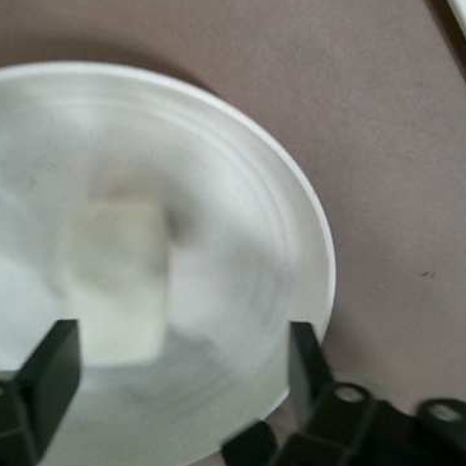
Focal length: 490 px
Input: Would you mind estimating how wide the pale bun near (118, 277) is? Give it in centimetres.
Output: Side to side, the width of the pale bun near (118, 277) is about 4.4 centimetres.
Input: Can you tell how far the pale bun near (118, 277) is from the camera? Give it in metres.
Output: The pale bun near (118, 277) sits 0.185 metres from the camera.
